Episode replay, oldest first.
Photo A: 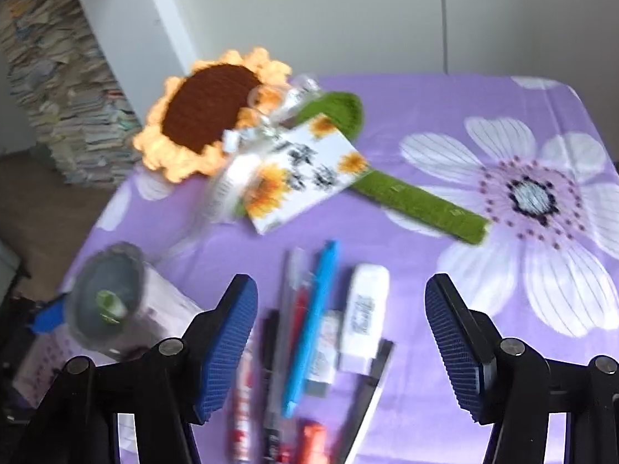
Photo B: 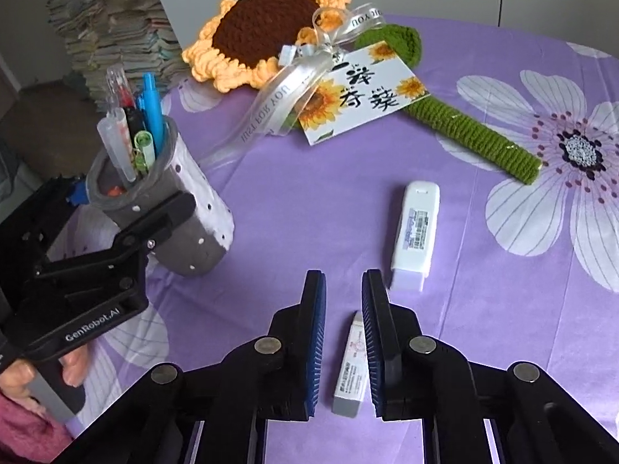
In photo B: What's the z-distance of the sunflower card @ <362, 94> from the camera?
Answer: 28.5 cm
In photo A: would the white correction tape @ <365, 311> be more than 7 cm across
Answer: no
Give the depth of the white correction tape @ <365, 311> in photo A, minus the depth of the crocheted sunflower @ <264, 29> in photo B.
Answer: -10.8 cm
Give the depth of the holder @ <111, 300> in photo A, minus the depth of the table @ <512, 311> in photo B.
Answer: -4.8 cm
